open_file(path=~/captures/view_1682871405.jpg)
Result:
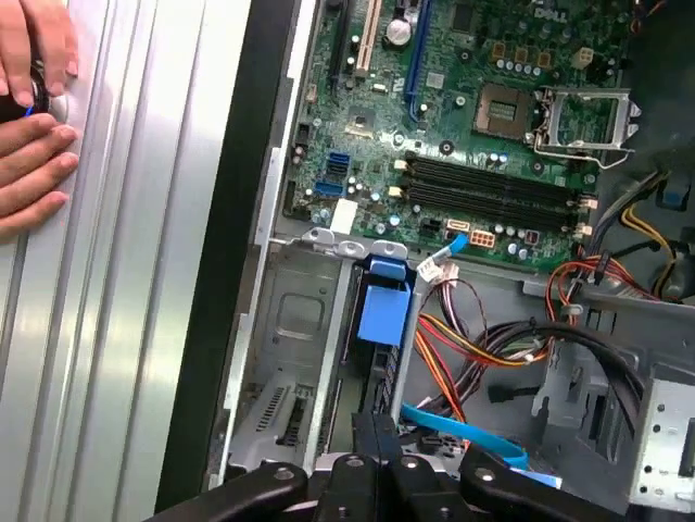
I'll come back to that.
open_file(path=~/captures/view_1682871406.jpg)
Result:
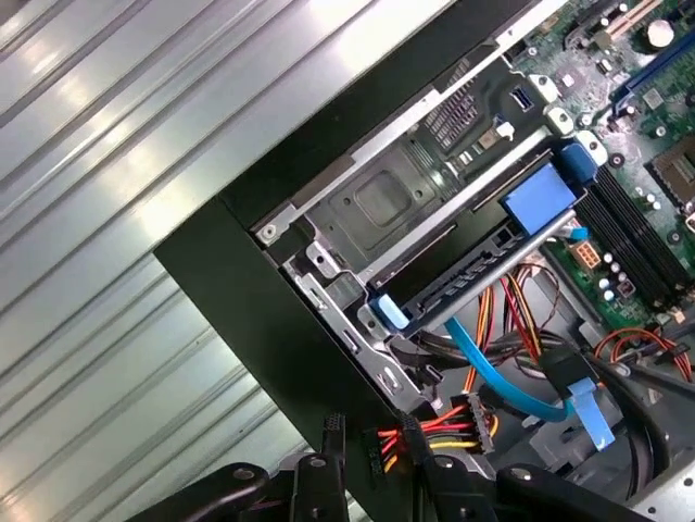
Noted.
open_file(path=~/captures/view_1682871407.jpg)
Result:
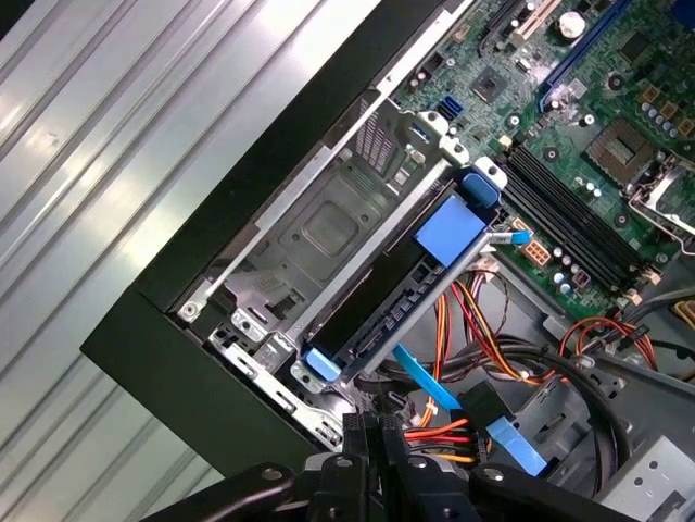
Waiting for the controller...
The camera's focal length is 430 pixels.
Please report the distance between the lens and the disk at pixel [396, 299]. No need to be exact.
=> The camera is 20 cm from the disk at pixel [396, 299].
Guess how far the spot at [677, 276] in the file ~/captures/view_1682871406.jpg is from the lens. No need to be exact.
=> Maybe 32 cm.
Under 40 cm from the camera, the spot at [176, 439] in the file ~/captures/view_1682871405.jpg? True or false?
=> True.
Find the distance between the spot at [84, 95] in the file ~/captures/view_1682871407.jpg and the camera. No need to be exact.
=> Close to 35 cm.
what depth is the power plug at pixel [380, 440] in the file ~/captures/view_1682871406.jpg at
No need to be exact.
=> The power plug at pixel [380, 440] in the file ~/captures/view_1682871406.jpg sits about 17 cm away.
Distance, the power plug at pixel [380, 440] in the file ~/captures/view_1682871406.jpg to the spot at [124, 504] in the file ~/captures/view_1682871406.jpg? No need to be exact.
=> Somewhere around 30 cm.
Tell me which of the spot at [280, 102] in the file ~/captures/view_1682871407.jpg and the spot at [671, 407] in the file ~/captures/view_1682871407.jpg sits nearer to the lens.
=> The spot at [671, 407] in the file ~/captures/view_1682871407.jpg is in front.
